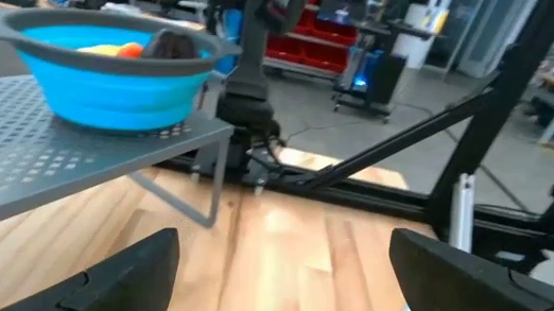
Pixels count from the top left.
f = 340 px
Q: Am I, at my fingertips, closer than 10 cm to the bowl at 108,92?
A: nope
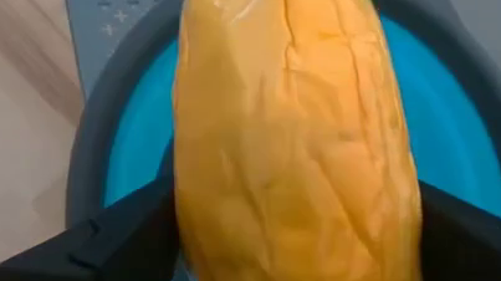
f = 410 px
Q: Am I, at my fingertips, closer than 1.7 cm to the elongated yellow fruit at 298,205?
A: nope
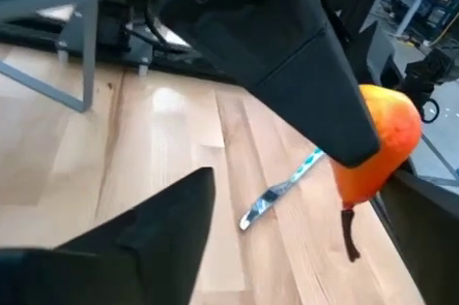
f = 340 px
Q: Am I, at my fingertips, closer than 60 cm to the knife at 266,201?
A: yep
